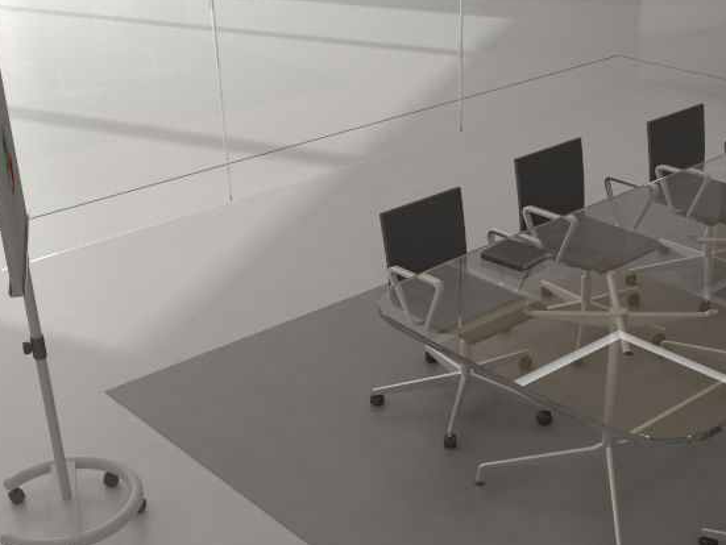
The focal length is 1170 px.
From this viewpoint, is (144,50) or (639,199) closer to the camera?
(639,199)

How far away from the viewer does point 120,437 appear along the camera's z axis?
4.59 m

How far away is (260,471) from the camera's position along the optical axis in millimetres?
4326

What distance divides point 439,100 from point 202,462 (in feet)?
13.2

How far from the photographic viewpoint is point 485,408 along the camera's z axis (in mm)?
4684

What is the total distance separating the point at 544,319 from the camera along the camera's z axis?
380 cm

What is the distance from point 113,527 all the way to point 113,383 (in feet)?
3.91

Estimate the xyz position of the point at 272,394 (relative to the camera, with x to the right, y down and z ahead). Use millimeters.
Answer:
(-379, 508, 4854)

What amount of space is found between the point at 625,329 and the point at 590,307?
188mm

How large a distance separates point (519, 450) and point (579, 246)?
801 mm

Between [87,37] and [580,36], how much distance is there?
153 inches

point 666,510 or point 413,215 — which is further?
point 413,215

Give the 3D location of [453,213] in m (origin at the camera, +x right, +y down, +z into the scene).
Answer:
(0.37, -0.23, 4.73)

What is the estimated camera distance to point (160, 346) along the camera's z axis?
529 cm

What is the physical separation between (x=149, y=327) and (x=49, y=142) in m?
1.27

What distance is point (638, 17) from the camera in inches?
350

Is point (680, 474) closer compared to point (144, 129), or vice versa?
point (680, 474)

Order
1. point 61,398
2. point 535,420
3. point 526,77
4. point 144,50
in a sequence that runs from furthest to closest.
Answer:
point 526,77 → point 144,50 → point 61,398 → point 535,420

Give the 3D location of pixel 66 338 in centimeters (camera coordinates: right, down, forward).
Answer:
(-136, 31, 539)

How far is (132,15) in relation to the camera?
6202 mm

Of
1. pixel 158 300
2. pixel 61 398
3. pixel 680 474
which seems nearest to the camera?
pixel 680 474

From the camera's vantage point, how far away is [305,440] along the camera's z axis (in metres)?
4.51

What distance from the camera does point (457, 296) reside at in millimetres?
3980
